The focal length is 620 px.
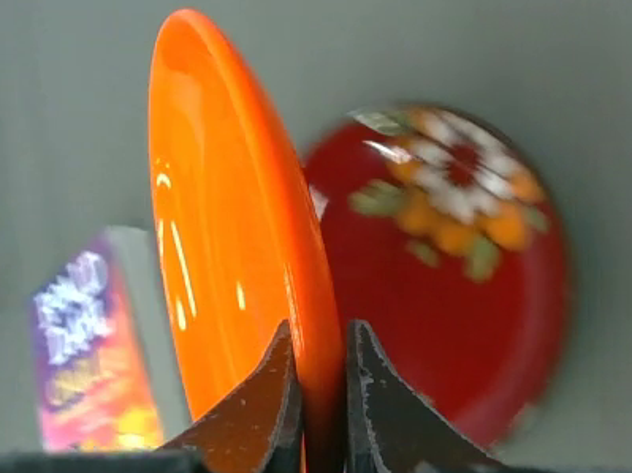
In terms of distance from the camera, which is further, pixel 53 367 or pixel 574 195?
pixel 53 367

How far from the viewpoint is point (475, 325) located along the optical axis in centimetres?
24.5

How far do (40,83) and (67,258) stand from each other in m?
0.149

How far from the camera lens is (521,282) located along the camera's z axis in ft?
0.766

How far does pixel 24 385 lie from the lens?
0.464 meters

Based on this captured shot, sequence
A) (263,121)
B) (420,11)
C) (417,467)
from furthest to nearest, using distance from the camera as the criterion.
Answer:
(420,11) → (263,121) → (417,467)

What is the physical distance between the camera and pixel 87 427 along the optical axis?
385 millimetres

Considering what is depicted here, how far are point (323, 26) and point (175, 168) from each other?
142 mm

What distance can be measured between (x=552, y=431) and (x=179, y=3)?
32.8 cm

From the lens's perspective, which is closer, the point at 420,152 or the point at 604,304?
the point at 604,304

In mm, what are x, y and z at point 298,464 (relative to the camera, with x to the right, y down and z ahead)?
(-2, 25, 69)

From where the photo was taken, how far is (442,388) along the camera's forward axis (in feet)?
0.821

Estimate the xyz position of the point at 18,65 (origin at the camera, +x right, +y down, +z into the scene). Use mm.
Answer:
(-244, -140, 520)

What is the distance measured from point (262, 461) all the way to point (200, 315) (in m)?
0.160

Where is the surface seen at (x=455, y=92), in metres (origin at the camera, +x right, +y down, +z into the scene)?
(0.062, -0.063, 0.272)

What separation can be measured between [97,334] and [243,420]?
0.322m

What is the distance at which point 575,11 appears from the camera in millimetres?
242

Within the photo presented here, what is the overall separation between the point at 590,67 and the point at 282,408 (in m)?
0.205

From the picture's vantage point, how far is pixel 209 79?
187mm

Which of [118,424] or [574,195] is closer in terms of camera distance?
[574,195]

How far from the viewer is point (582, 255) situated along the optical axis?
0.759 feet

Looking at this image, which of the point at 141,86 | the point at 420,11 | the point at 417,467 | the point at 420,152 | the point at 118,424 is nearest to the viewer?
the point at 417,467

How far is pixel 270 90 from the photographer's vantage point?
0.341 meters
